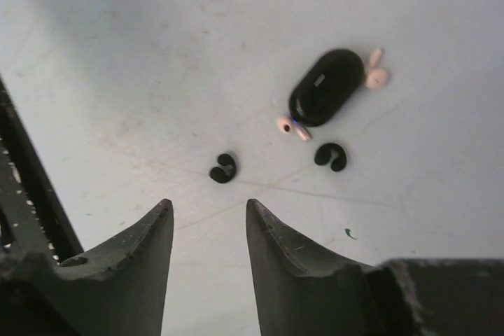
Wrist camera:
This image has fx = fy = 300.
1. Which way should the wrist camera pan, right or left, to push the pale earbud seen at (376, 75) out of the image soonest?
left
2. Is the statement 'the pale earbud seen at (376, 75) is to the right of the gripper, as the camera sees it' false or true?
true
